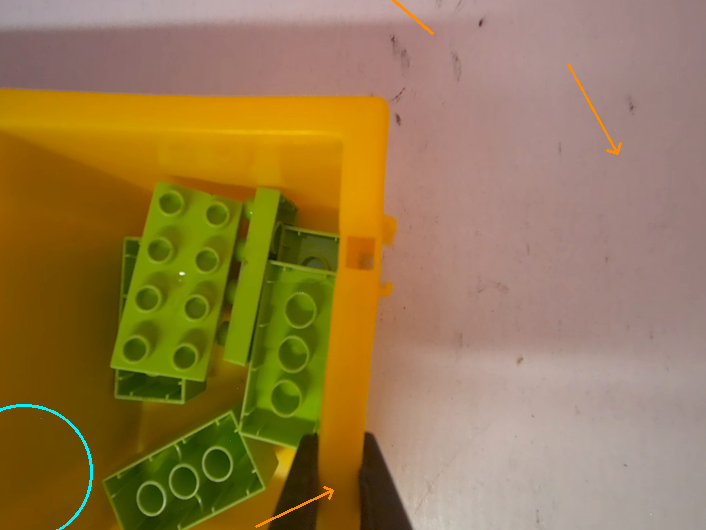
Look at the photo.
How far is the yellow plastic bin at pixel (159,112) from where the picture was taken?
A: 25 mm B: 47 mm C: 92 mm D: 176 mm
C: 92 mm
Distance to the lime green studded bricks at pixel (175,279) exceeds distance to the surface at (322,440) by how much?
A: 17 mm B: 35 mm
B: 35 mm
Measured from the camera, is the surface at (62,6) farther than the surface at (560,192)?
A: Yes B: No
A: Yes
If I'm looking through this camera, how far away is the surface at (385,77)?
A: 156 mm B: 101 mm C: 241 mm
A: 156 mm
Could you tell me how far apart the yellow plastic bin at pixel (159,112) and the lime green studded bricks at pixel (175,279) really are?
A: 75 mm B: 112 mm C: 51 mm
C: 51 mm
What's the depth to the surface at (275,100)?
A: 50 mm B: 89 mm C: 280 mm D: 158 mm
B: 89 mm
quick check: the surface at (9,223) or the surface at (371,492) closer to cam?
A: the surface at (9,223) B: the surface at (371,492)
B: the surface at (371,492)
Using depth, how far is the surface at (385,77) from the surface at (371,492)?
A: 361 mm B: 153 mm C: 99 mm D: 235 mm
B: 153 mm
